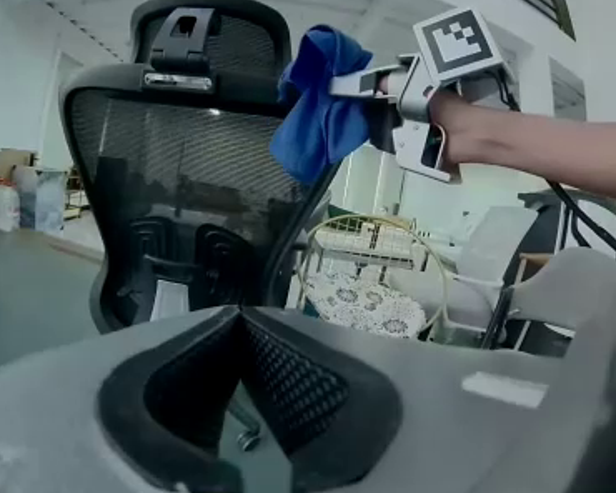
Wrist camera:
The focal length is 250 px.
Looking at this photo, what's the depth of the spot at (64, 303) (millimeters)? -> approx. 1042 mm
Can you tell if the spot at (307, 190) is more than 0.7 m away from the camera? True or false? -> false
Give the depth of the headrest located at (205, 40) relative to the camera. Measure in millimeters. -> approx. 223 mm
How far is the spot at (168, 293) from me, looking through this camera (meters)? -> approx. 0.442 m
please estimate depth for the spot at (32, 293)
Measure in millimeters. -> approx. 964 mm
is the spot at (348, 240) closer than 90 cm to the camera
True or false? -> false
